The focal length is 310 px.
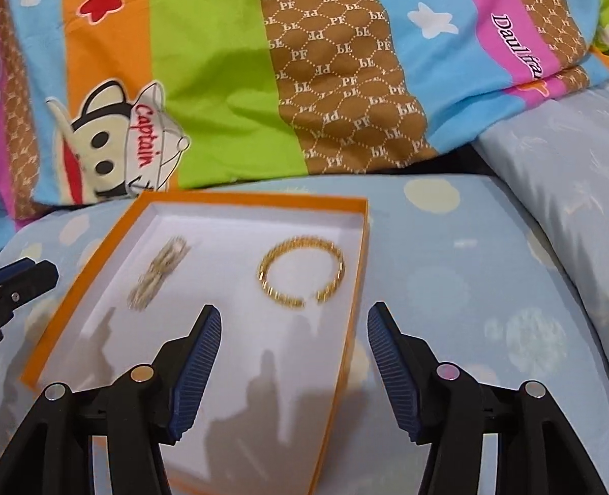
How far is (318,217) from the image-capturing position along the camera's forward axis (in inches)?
9.65

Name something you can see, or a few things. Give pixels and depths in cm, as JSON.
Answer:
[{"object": "orange-rimmed box", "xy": [104, 250], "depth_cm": 23.5}]

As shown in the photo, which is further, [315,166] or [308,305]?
[315,166]

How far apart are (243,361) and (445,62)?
0.37m

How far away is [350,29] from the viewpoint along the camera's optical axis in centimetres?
29.1

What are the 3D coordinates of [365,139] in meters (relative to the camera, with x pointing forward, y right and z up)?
(0.309, 0.063, 0.111)

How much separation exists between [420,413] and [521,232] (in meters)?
0.22

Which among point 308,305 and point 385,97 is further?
point 385,97

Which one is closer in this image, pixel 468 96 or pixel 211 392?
pixel 211 392

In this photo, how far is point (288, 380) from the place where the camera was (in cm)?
17.3

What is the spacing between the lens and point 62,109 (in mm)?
291

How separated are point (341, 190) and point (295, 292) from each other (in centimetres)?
11.5

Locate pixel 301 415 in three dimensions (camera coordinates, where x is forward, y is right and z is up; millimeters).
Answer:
(158, -1, -93)

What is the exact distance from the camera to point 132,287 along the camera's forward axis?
231 mm

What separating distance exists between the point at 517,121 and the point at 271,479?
1.236ft

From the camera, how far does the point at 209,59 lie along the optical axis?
0.995 ft

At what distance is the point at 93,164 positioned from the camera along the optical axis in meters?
0.33

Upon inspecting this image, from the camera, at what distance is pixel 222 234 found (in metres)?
0.26
